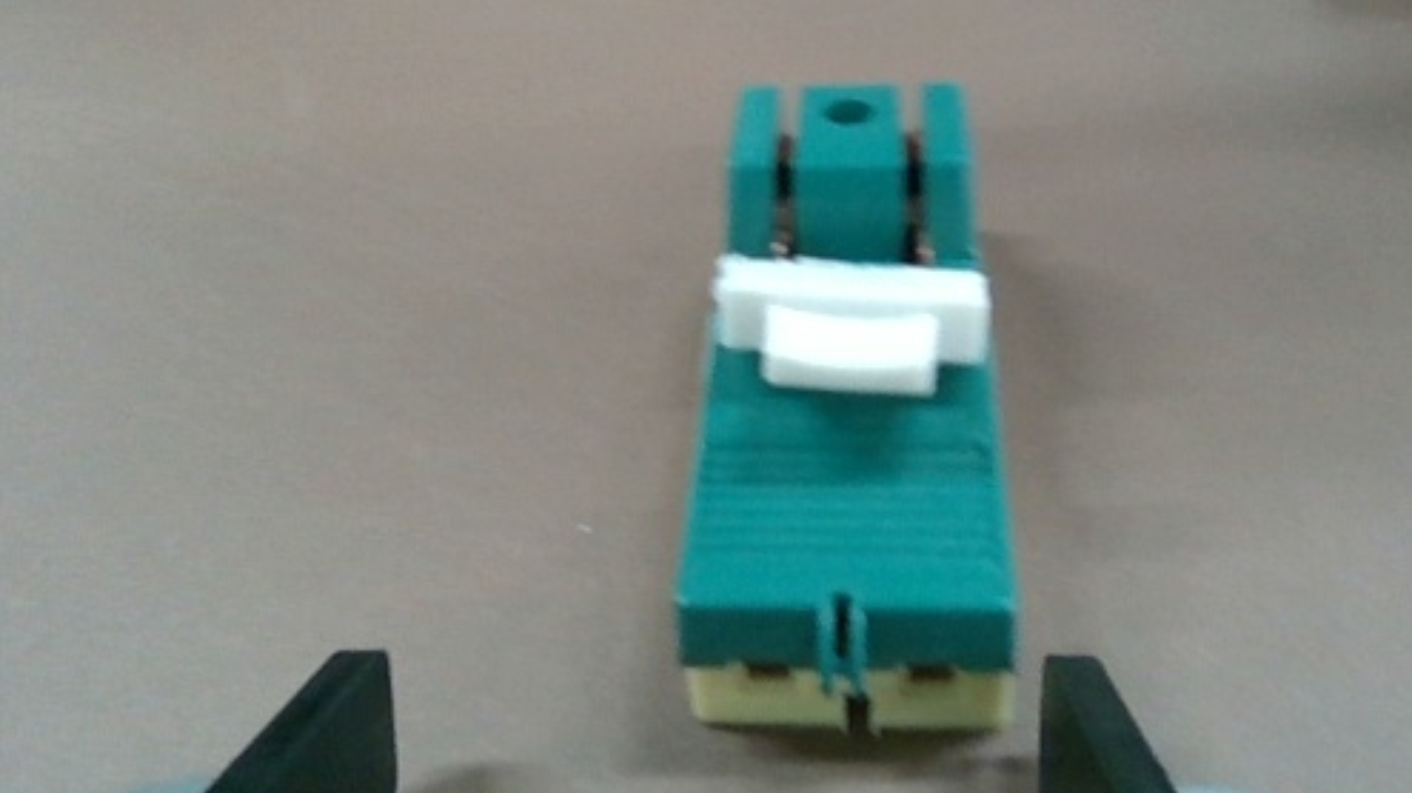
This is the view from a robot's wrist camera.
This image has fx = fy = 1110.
The width across the switch near (854, 429) works out to 0.043 meters.
The estimate for the length of the white lever near (854, 332) is 0.041 meters.
